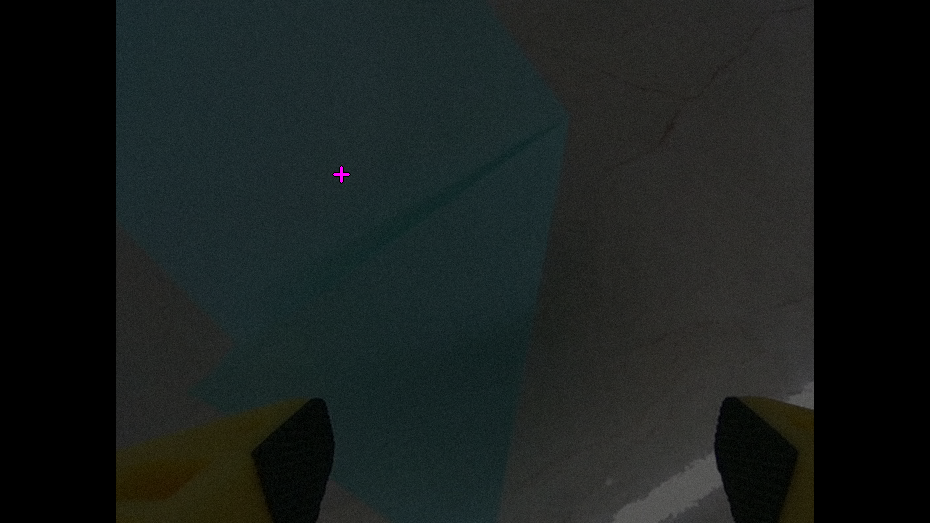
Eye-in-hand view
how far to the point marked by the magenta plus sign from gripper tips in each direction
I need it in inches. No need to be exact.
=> 2 inches to the left / 1 inch up / 3 inches forward
